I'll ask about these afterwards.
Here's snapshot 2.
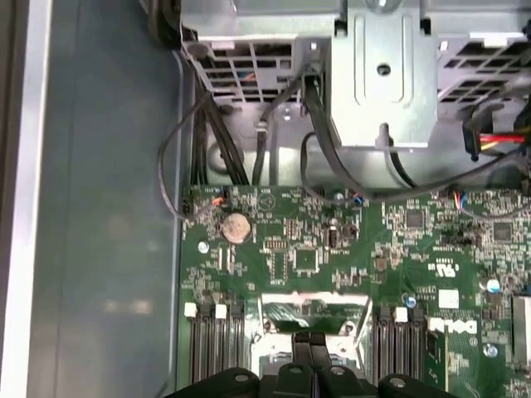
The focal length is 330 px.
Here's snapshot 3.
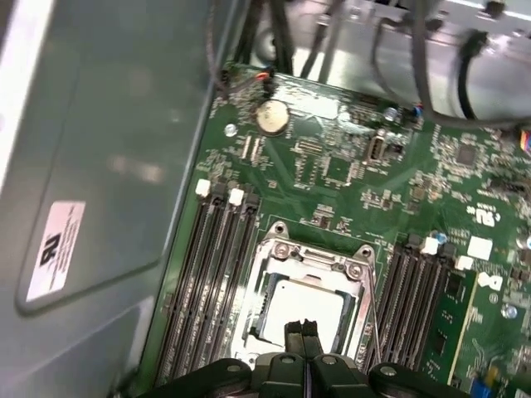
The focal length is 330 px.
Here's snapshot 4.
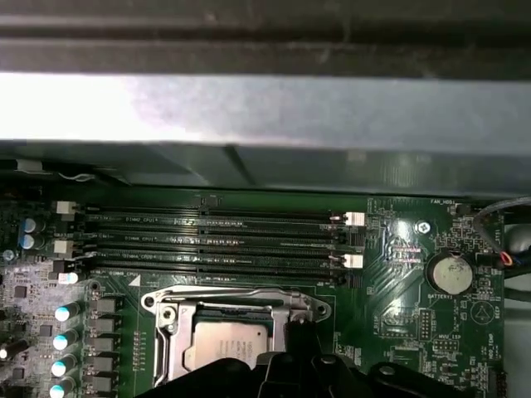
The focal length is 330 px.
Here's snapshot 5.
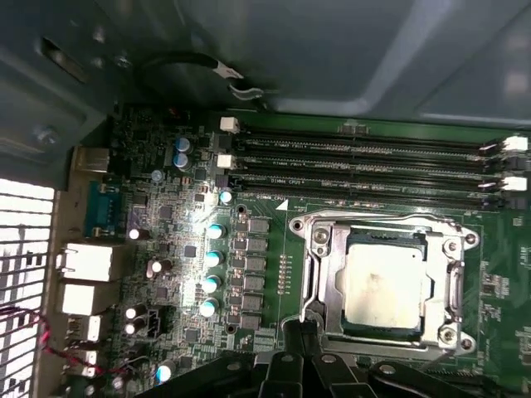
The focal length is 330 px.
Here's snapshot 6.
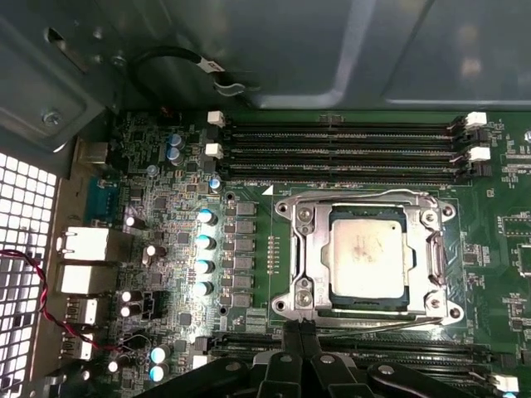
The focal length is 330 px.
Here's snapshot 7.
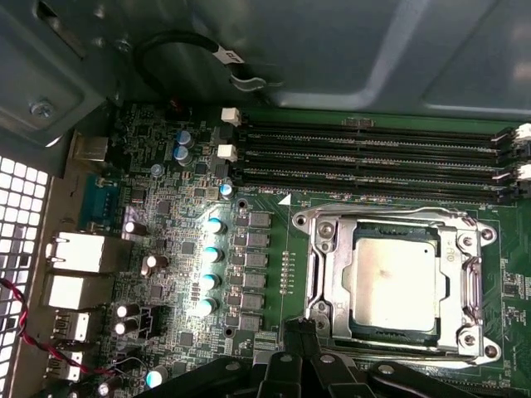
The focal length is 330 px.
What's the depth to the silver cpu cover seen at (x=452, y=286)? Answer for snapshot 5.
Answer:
0.171 m
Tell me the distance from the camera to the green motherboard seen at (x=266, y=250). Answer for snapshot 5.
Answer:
0.180 m
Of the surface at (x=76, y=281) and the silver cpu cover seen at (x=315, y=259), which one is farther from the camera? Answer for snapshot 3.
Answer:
the silver cpu cover seen at (x=315, y=259)
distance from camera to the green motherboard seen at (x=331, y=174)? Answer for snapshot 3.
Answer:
0.206 m
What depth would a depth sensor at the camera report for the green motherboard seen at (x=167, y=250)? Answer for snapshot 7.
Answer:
0.177 m
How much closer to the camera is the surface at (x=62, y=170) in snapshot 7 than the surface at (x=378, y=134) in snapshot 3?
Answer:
0.036 m
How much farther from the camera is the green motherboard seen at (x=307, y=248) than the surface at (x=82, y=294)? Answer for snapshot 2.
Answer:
0.103 m
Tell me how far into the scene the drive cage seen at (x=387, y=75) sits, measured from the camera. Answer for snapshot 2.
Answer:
0.151 m
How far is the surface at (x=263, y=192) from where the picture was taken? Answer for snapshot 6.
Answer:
0.198 m
